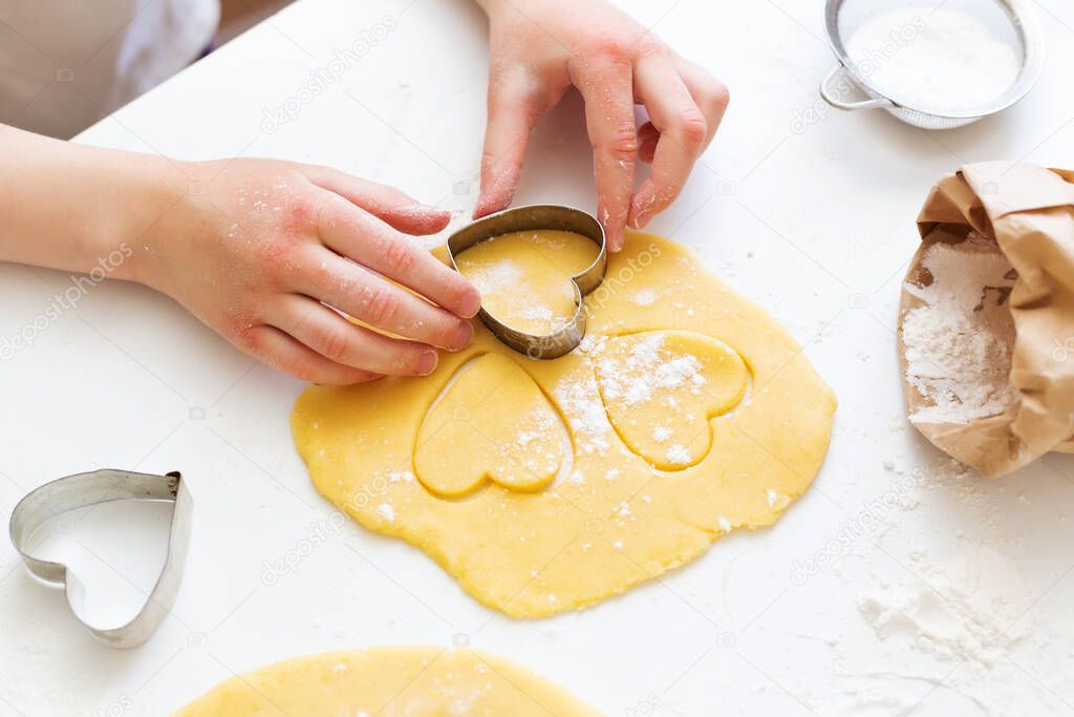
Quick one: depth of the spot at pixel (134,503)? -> 25.6 inches
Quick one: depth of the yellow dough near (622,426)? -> 25.5 inches
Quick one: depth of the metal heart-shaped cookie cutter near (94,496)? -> 25.4 inches
